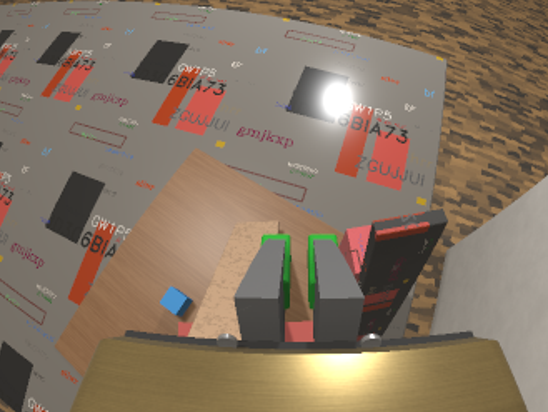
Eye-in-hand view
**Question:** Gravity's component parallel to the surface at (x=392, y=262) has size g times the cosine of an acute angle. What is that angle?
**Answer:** 15°

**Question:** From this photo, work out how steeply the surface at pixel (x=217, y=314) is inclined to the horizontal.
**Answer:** 53°

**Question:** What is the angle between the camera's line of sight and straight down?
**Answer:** 22°

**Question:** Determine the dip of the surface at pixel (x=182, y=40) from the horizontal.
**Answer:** 0°

